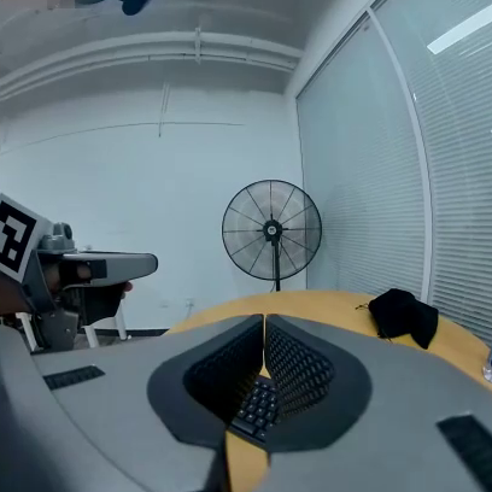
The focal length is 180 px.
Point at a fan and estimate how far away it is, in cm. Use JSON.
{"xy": [273, 226], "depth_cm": 134.7}
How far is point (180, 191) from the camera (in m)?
1.457
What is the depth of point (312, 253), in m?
1.294
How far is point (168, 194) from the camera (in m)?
1.430
